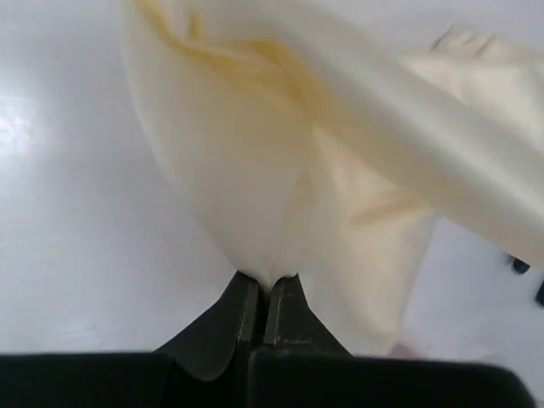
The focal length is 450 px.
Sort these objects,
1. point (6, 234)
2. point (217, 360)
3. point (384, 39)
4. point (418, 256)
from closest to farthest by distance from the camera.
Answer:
point (217, 360), point (6, 234), point (384, 39), point (418, 256)

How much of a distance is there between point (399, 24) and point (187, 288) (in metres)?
0.225

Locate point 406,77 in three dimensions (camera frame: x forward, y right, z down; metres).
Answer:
(0.301, 0.089, -0.083)

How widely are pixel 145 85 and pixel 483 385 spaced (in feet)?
0.818

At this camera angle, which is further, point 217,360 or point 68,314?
point 68,314

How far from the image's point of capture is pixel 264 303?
0.368 feet

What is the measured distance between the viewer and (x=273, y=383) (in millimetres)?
33

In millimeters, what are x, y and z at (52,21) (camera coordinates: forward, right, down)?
(231, -109, -91)

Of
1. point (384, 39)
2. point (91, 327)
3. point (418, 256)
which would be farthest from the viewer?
point (418, 256)

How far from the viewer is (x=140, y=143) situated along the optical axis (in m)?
0.259

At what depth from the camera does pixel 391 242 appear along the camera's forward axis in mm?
325

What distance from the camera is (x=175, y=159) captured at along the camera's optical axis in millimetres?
267

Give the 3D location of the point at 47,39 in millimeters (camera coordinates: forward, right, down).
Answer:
(232, -112, -82)

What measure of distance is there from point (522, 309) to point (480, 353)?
0.207ft

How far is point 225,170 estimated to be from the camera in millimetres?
275

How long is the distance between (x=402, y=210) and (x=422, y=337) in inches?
5.03

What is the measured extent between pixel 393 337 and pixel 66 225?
256 millimetres

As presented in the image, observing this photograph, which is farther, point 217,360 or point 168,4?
point 168,4

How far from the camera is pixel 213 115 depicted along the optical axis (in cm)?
26.7

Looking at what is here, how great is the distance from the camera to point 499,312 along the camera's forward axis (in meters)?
0.414

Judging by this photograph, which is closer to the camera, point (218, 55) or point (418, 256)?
point (218, 55)

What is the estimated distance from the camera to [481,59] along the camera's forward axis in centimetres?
33.5

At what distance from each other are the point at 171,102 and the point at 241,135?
4.4 centimetres
